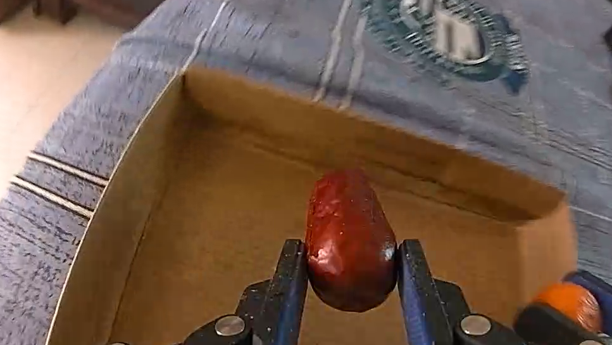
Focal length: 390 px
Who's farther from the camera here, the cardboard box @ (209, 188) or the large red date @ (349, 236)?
the cardboard box
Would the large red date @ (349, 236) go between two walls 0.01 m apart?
no
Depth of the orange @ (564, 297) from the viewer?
5.0 in
